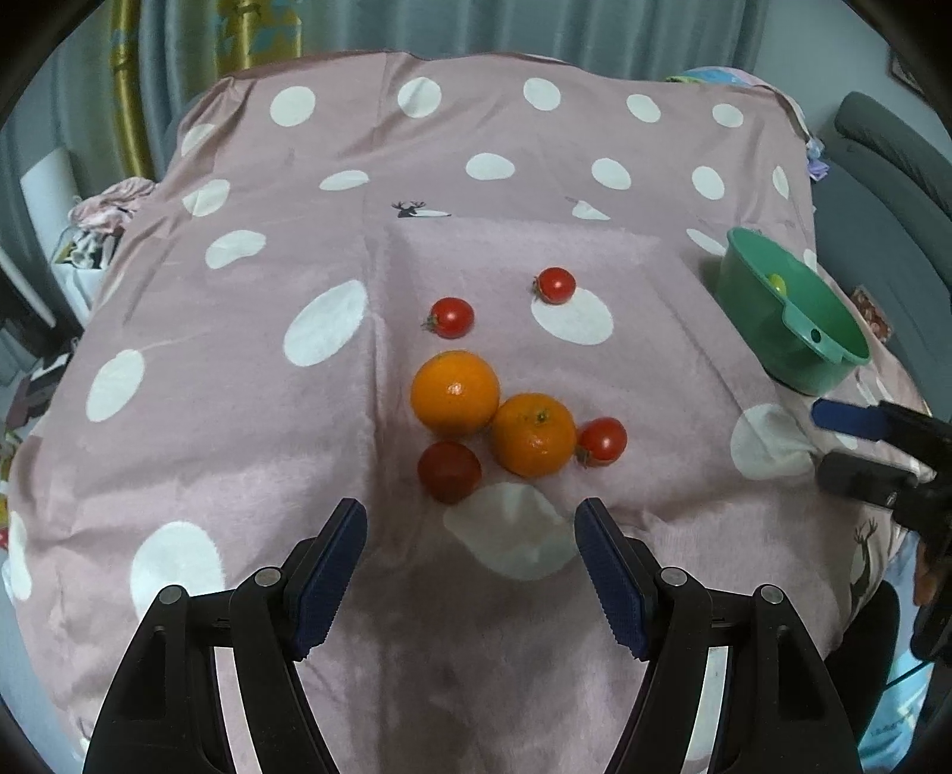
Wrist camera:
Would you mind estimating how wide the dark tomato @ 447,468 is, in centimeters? 3.0 centimeters
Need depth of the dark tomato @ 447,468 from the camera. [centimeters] 16.8 centimeters
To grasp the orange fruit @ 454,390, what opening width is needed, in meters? 0.044 meters
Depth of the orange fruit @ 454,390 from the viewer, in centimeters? 17.6 centimeters
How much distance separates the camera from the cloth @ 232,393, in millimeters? 199 millimeters
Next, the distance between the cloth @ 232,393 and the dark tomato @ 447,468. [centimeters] 15.0 centimeters
